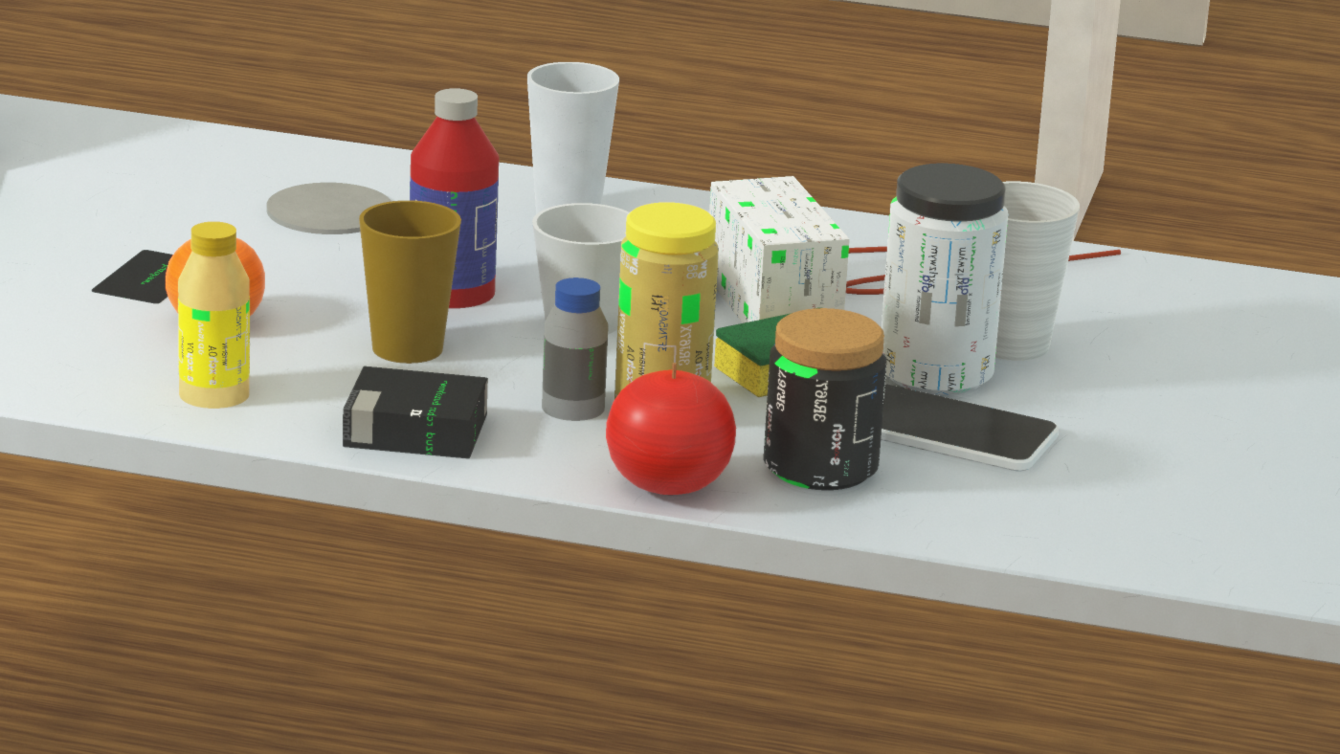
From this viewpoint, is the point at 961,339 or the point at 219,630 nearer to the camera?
the point at 961,339

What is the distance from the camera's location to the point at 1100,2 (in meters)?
4.41

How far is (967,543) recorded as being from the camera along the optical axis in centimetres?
239.8

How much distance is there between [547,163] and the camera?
111.48 inches

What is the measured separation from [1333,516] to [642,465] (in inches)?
17.88

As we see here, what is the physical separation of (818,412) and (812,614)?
3.927ft

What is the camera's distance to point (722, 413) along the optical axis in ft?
7.92

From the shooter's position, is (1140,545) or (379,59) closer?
(1140,545)

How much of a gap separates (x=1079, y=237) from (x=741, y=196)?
6.082ft

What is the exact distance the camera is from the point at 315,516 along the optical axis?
3.75 meters

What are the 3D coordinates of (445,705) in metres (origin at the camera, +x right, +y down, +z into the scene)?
(-0.203, 0.297, 3.414)

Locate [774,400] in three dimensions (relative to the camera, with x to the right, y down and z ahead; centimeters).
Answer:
(6.8, 1.5, 244.7)

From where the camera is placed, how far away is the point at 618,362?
2532 mm

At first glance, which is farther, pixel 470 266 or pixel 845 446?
pixel 470 266

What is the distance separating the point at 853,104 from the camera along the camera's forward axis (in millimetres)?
4904

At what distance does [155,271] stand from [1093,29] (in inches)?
74.34

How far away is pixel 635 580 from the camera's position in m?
3.65
